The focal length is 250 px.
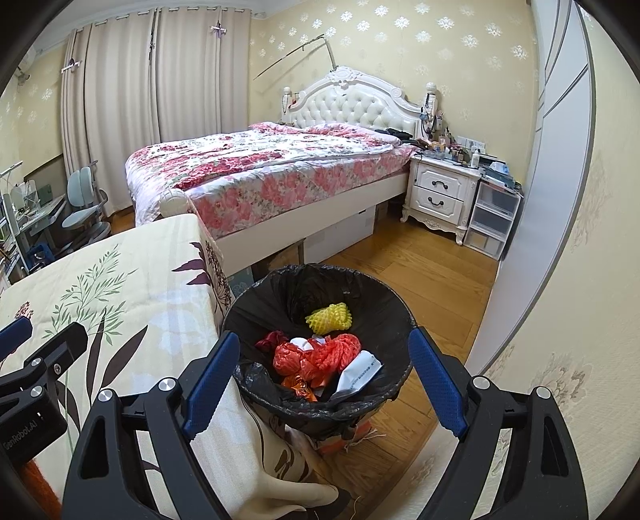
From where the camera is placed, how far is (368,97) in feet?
6.146

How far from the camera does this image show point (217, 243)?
0.806 m

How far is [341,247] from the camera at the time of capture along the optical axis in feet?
4.894

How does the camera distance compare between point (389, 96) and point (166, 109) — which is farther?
point (166, 109)

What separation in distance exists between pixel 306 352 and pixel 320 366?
3.8 cm

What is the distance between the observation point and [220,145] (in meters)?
1.344

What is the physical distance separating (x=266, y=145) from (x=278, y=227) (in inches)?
19.65

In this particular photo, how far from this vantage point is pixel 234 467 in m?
0.126

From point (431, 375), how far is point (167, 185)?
85.4 centimetres

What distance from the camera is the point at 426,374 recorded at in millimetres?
89

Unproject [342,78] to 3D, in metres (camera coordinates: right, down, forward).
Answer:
(0.193, -1.924, 1.932)

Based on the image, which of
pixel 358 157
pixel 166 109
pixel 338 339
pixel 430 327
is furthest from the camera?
pixel 166 109

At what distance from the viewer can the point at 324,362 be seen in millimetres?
312

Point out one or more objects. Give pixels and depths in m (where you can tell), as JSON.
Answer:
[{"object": "crumpled red plastic bag", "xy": [290, 357], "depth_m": 0.332}, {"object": "wooden floor", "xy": [424, 280], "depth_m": 1.306}, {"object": "red mesh net", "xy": [340, 350]}, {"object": "orange wrapper", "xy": [300, 386]}, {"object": "white nightstand", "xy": [440, 192], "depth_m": 1.552}, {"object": "white printed wrapper", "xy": [359, 372], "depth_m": 0.290}]

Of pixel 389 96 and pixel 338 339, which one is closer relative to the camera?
pixel 338 339

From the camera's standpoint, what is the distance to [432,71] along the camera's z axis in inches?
56.30

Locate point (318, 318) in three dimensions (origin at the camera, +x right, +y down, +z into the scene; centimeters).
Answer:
(-0.8, 8.5, 41.8)

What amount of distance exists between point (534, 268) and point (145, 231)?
865 mm
